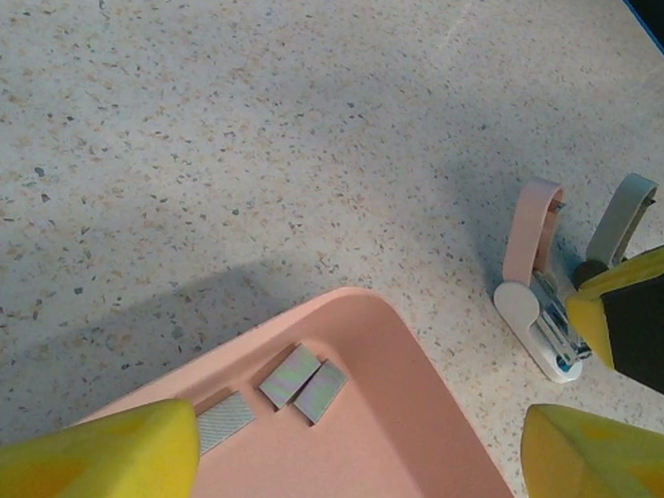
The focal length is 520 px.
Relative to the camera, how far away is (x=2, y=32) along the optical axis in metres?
0.23

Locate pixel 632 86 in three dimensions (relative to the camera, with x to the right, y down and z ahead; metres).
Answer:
(0.307, -0.165, 0.514)

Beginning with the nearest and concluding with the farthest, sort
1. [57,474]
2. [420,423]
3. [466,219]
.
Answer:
1. [57,474]
2. [420,423]
3. [466,219]

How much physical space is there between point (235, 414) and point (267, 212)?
94 millimetres

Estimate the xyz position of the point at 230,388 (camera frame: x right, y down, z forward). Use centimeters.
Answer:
(-3.9, 5.4, 20.3)

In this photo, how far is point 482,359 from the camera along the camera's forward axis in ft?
0.88

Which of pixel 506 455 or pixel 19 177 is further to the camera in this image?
pixel 506 455

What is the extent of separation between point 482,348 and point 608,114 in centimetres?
31.0

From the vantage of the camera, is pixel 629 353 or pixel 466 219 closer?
pixel 629 353

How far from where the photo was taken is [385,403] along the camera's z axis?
21.9cm

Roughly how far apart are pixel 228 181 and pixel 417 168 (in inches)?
4.69

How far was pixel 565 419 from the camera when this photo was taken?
3.15 inches

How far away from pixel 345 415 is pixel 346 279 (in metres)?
0.06

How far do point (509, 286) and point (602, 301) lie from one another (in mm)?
61

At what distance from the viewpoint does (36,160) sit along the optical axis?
210 mm

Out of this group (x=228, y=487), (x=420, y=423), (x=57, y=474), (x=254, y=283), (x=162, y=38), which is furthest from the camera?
(x=162, y=38)

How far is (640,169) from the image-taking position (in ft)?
1.45

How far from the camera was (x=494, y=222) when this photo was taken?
0.32 m

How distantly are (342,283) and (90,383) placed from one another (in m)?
0.12

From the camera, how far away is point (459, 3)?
0.42 meters

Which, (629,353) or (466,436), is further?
(629,353)

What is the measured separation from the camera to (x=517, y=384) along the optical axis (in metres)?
0.27

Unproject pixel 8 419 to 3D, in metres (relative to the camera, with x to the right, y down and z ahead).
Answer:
(-0.103, 0.054, 0.170)
